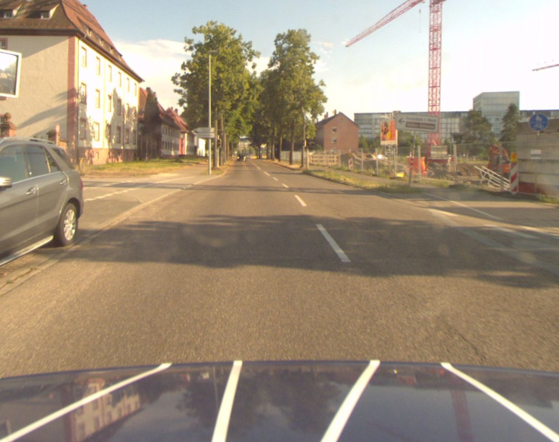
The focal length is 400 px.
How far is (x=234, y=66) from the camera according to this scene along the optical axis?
33.6 m

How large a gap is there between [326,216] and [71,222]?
6.15 meters

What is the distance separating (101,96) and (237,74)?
656 inches

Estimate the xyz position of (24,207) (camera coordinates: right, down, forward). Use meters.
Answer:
(-3.32, -0.17, 4.95)

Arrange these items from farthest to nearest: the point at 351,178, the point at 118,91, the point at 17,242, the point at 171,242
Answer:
the point at 118,91
the point at 351,178
the point at 171,242
the point at 17,242

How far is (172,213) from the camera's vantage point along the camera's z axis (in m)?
10.9

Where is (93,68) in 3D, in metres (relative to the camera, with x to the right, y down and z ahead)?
(-17.91, -14.35, 35.28)

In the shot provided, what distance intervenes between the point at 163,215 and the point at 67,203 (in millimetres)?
4375

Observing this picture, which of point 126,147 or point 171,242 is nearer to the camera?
point 171,242

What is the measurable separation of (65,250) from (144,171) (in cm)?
2386

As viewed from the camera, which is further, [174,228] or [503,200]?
[503,200]

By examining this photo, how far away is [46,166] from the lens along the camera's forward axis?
5.95m

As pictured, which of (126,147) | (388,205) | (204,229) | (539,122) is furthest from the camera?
(126,147)

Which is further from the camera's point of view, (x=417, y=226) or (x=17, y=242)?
(x=417, y=226)

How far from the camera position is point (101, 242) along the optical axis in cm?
745

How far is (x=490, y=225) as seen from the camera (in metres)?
9.92

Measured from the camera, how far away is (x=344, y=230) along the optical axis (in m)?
8.70

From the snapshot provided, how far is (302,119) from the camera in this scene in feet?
138

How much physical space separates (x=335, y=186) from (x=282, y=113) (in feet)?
98.0

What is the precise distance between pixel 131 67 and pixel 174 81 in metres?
24.6

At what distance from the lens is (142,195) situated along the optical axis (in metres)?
14.5

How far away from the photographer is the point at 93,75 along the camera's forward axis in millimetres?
35524

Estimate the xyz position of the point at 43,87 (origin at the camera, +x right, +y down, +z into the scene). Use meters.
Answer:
(-20.29, -11.21, 31.37)
